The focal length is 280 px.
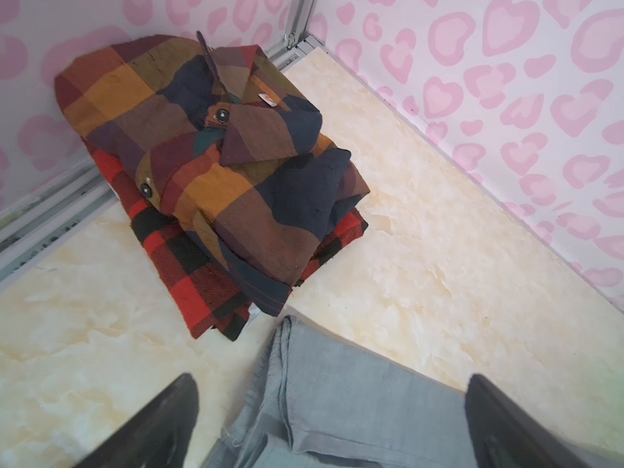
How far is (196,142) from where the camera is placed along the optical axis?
0.844 feet

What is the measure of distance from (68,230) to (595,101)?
0.696 m

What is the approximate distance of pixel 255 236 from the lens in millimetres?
238

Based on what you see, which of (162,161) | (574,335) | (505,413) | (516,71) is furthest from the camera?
(574,335)

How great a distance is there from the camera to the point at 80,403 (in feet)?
0.793

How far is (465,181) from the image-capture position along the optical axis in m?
0.523

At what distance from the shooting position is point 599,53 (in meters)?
0.356

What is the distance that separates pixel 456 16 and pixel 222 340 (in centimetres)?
53.5

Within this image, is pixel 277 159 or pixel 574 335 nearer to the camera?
pixel 277 159

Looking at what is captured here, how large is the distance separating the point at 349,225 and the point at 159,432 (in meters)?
0.305

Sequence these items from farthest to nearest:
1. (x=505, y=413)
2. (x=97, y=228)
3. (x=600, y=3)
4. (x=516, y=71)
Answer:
(x=516, y=71) > (x=600, y=3) > (x=97, y=228) > (x=505, y=413)

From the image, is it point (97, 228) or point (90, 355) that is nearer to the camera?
point (90, 355)

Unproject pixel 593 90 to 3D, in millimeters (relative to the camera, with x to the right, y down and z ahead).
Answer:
(414, -197, 382)

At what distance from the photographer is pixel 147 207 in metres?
0.277

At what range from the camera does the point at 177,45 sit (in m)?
0.316

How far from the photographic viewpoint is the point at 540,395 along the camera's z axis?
39.8 centimetres

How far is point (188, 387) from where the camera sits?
0.301 feet

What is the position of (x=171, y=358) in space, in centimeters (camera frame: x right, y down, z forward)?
(-13.1, 10.9, 27.3)

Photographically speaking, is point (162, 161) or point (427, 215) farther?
point (427, 215)

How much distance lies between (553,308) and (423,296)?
292 millimetres

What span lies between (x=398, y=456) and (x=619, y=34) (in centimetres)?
56.4

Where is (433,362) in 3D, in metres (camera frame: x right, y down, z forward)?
(0.162, 0.159, 0.361)

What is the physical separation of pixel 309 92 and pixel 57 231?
14.66 inches
